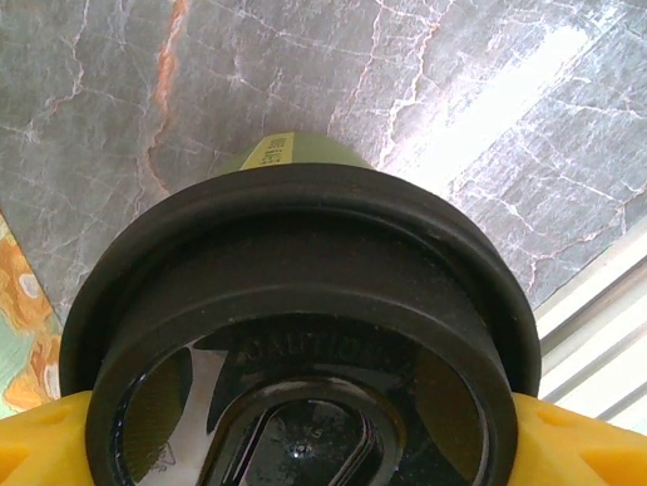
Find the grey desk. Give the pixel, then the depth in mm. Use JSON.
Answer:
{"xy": [400, 47], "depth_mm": 172}

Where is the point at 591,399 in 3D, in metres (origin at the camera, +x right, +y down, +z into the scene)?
(0.124, 0.073, 0.237)

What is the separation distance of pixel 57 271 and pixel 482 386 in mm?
181

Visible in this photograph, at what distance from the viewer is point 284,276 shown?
6.5cm

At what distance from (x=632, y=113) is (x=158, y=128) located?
0.574 ft

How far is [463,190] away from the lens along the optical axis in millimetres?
195

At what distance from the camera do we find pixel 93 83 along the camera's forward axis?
0.168 meters

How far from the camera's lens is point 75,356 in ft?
0.272

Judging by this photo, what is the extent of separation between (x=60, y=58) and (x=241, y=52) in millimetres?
63

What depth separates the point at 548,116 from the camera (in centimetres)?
18.6

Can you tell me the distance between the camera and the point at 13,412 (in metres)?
0.165

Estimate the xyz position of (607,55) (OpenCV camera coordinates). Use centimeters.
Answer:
(10.0, -6.6, 17.9)

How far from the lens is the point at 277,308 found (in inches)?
2.54

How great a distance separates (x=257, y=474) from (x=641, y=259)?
195 mm

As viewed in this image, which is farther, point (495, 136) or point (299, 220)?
point (495, 136)

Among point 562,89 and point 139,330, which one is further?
point 562,89

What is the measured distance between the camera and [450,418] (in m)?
0.078

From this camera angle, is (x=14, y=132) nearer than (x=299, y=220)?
No
